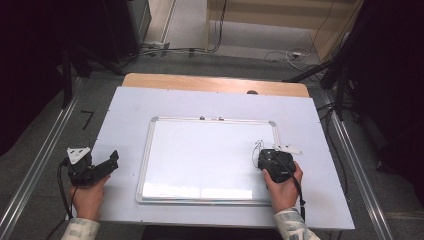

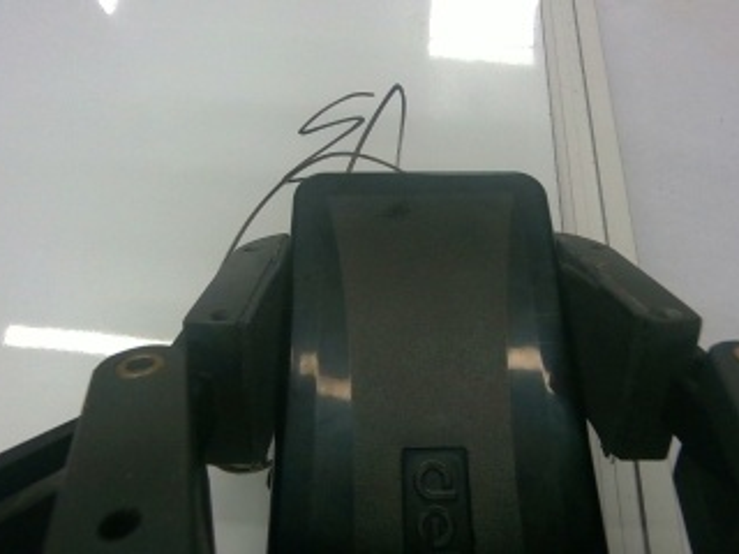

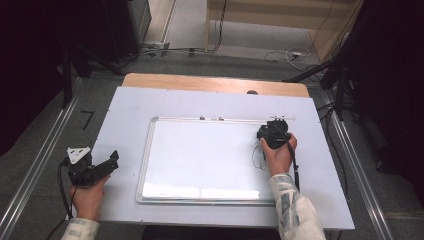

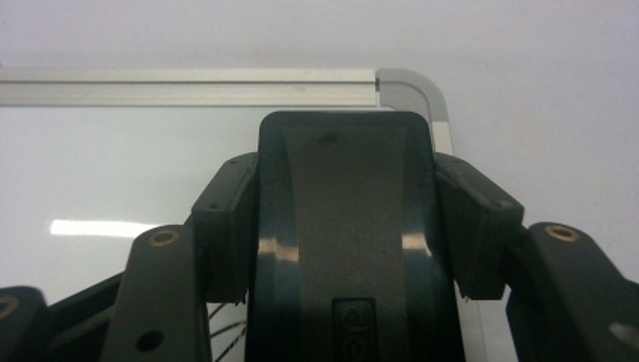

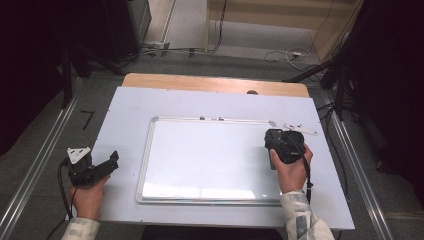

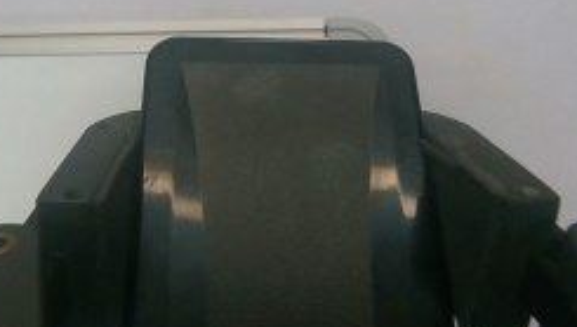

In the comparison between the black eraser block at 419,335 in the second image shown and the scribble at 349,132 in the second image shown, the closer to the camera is the black eraser block.
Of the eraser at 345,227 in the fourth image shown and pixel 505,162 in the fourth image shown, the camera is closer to the eraser at 345,227 in the fourth image shown.
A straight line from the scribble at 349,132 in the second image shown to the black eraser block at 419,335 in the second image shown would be 88mm long.
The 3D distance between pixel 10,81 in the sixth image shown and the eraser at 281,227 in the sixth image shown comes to 184mm.
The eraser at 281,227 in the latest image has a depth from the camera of 78mm.
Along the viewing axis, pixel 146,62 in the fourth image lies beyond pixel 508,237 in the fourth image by 80mm.
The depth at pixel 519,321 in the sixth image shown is 79mm.
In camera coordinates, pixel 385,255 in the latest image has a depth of 79mm.
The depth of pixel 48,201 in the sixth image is 67mm.
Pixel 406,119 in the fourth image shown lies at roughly 93mm from the camera.
